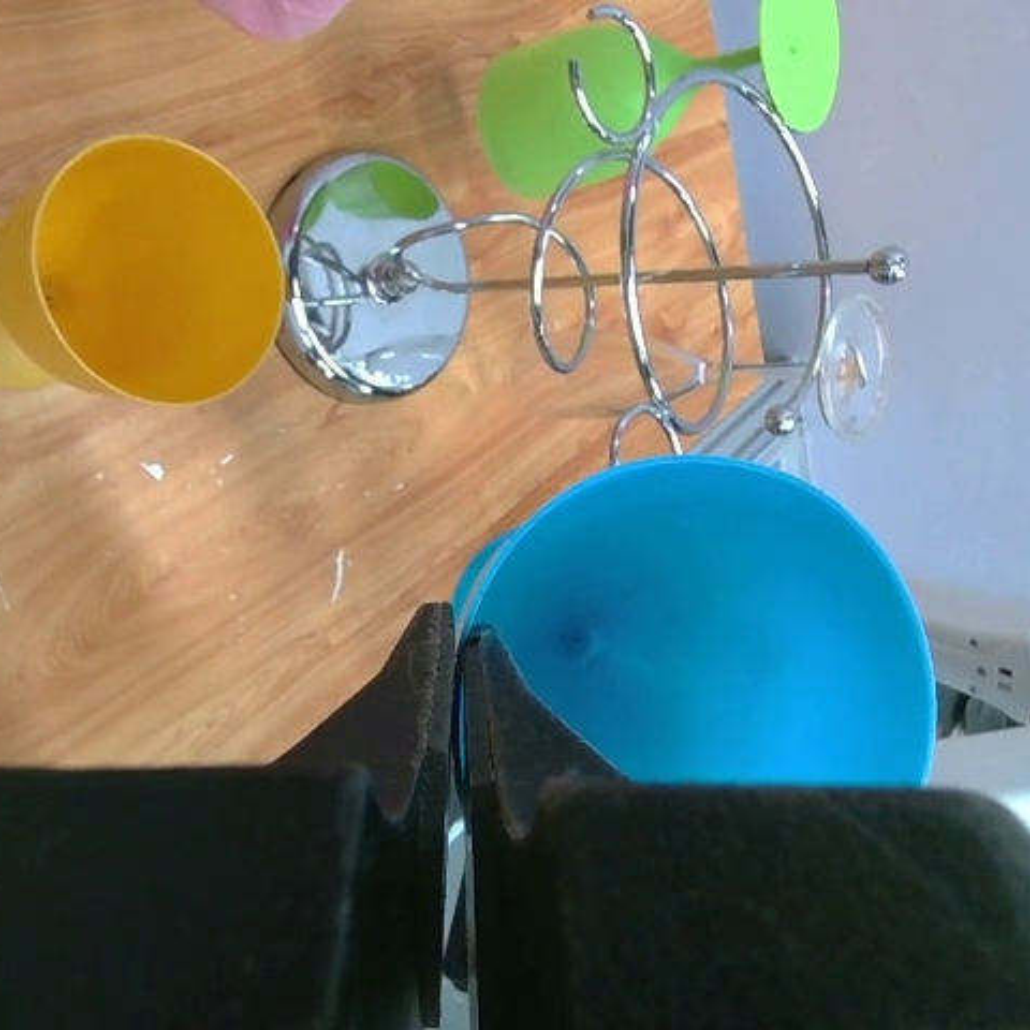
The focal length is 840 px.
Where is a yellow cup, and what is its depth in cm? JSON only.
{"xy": [131, 280], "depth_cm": 33.6}
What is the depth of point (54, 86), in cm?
38.2
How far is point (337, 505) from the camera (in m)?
0.525
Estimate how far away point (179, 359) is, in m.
0.313
